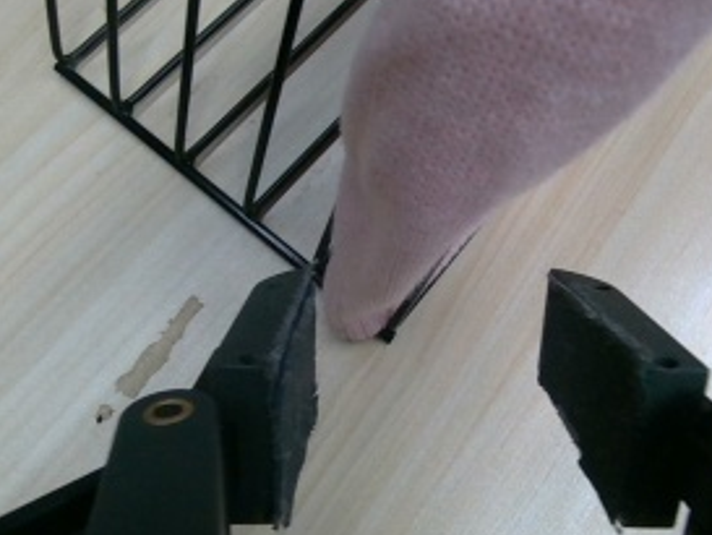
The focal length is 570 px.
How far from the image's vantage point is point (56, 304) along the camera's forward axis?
197 mm

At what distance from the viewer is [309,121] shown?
216 millimetres

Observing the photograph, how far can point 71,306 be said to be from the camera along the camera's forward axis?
19.7 centimetres

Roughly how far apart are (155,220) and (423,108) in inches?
5.78

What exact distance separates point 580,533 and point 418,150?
0.15 m

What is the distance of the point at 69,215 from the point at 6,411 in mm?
69

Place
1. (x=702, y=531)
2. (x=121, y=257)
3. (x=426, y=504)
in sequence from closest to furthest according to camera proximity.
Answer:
(x=702, y=531) < (x=426, y=504) < (x=121, y=257)

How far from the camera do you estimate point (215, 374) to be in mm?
75

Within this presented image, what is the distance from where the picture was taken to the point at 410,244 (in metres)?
0.11

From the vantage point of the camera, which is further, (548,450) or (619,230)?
(619,230)

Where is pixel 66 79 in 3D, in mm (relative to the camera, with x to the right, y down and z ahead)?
(-110, -72, 222)

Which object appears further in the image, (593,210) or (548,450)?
(593,210)

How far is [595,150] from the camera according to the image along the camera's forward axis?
0.21m

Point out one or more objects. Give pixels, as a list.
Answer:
- rack (181, 95)

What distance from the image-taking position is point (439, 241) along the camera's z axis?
106 millimetres

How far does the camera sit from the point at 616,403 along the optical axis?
0.255 ft

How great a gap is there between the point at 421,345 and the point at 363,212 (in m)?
0.09

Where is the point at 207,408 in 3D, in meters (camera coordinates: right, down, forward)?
(-0.019, 0.018, 0.071)
